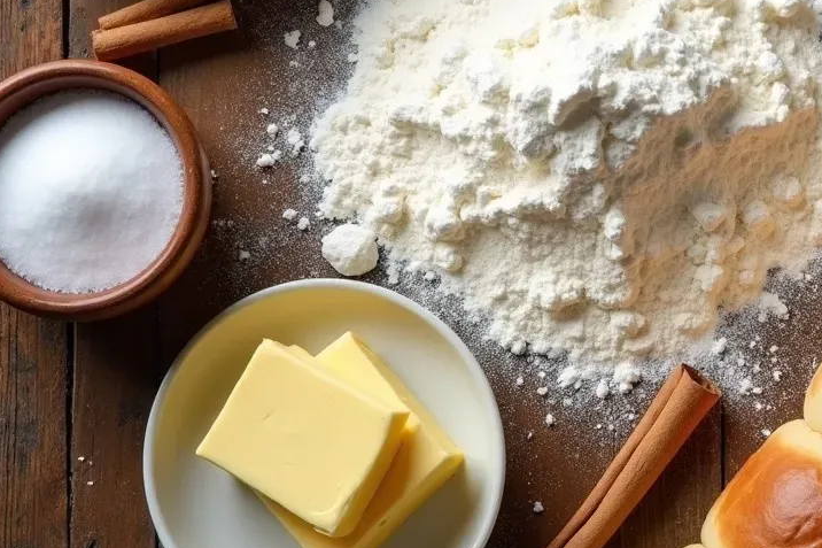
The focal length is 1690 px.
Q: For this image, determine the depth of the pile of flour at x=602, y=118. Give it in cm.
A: 52.8 cm
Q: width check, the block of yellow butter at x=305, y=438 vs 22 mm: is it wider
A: yes
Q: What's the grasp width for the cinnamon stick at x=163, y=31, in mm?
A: 9 mm
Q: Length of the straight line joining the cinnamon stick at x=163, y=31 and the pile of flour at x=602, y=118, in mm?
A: 149 mm
